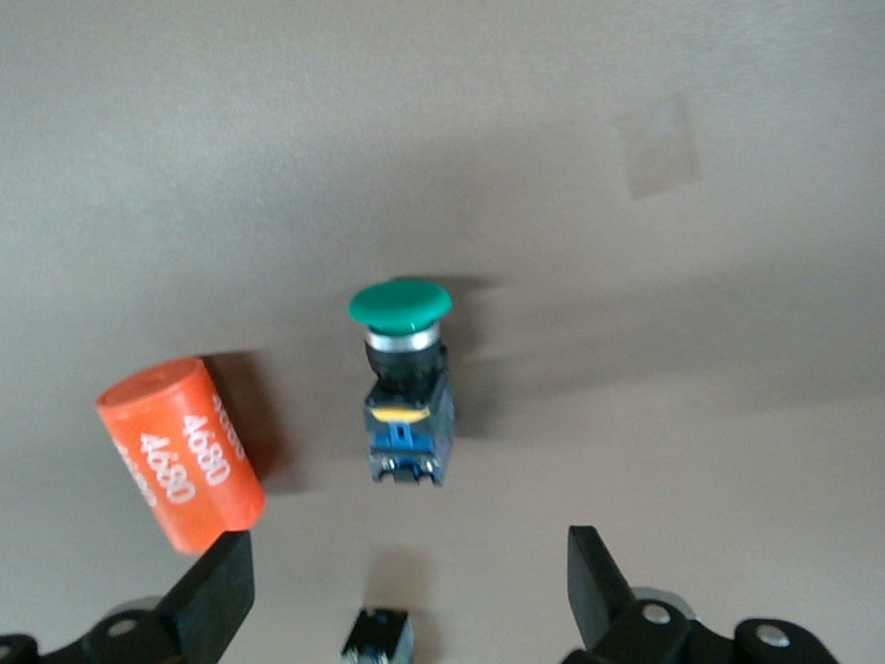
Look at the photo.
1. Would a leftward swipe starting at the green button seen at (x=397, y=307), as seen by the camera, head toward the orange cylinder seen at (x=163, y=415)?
yes
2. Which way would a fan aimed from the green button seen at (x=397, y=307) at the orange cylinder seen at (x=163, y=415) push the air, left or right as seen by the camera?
left
